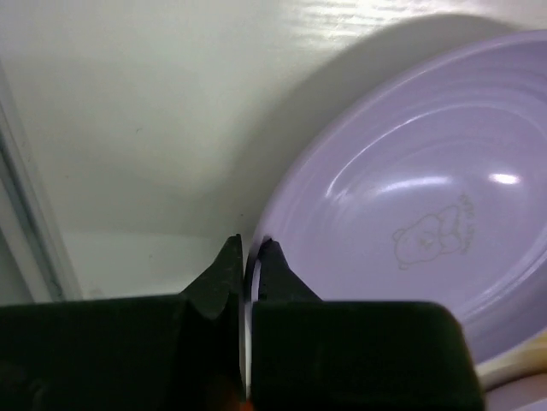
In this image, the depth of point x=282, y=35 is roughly 113 mm.
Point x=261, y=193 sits 144 mm from the camera.
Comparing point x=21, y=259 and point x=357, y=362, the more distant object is point x=21, y=259.
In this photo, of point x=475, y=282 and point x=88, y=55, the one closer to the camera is point x=88, y=55.
